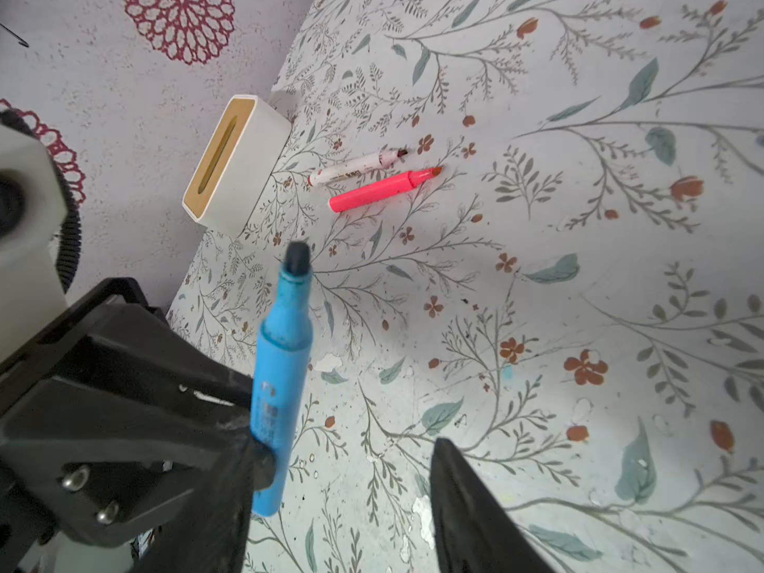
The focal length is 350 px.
**Relative to the blue pen seen at (287, 330), does the pink pen seen at (409, 180) belong to the foreground or the background of the shot?
1. the foreground
2. the background**
2

**If the pink pen seen at (409, 180) got shoved toward the blue pen seen at (287, 330), would it move to the right from the camera's view?
1. yes
2. no**
2

**In top-left-origin pixel coordinates, is the y of the blue pen seen at (287, 330) minus the y of the white pen seen at (378, 160) negative or positive?
1. positive
2. negative**
1

**To keep clear of the pink pen seen at (409, 180), which way should the gripper head, left or right, from the camera's view?
1. left
2. right**
1

